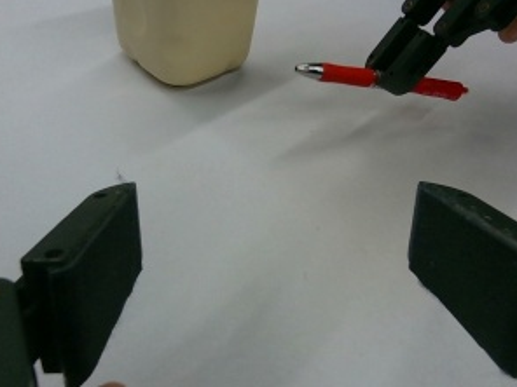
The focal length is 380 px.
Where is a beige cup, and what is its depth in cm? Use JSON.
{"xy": [186, 7], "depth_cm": 23.0}
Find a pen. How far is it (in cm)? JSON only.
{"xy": [323, 72], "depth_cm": 23.2}
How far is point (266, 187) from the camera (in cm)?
22.3
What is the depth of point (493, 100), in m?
0.34
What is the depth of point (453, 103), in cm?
32.1
